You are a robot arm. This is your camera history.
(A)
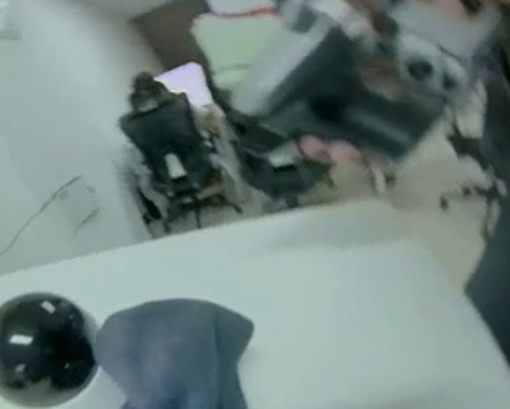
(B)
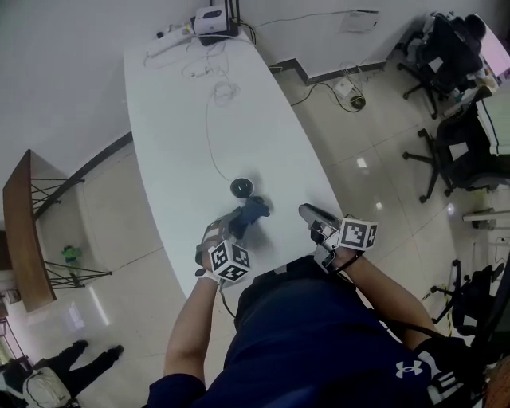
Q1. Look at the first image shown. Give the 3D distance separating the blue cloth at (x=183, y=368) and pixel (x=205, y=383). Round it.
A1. 1 cm

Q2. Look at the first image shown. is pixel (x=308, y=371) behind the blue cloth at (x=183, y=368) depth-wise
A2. Yes

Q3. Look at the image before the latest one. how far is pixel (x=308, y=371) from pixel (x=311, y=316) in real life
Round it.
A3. 5 cm

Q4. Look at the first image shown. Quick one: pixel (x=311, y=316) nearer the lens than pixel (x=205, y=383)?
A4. No

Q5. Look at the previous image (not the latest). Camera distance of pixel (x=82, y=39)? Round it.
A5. 173 cm

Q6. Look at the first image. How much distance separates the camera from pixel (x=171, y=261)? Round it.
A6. 31 cm

